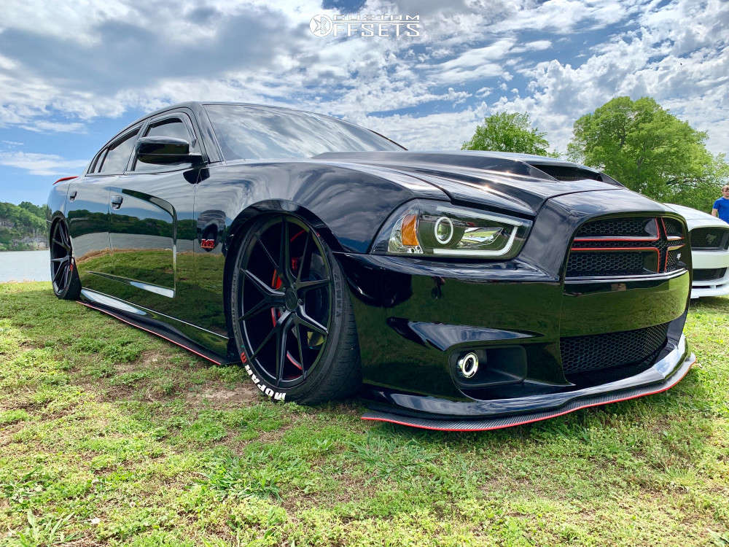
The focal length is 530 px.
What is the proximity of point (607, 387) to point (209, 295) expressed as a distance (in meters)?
1.82

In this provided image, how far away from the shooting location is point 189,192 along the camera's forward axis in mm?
2785

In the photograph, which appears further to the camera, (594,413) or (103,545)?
(594,413)

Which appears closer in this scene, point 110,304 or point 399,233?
point 399,233

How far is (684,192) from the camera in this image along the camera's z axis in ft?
109

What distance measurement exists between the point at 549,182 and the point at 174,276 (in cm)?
196

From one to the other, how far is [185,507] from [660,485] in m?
1.41

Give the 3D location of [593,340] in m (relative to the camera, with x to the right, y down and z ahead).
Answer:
(0.85, 0.25, 1.99)

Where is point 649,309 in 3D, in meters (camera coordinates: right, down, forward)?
(1.11, 0.14, 2.08)

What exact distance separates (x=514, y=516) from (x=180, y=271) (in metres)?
2.06

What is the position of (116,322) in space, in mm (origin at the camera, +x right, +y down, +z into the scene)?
(-1820, 361, 3918)

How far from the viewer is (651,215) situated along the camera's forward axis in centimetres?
213

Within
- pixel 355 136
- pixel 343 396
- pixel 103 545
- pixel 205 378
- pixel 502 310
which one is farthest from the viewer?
pixel 355 136

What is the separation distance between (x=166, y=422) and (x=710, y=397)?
2.27 m

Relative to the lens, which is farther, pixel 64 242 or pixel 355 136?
pixel 64 242

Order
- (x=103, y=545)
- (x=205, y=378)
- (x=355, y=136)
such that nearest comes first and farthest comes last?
(x=103, y=545) < (x=205, y=378) < (x=355, y=136)

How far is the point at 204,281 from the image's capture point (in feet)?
8.74

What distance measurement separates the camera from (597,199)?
2.04 metres

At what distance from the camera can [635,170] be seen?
32.4 metres

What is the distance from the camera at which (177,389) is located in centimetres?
252

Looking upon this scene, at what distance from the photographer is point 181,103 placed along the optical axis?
3.27m

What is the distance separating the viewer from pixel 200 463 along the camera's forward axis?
177cm

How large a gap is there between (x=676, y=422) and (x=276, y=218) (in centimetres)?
179
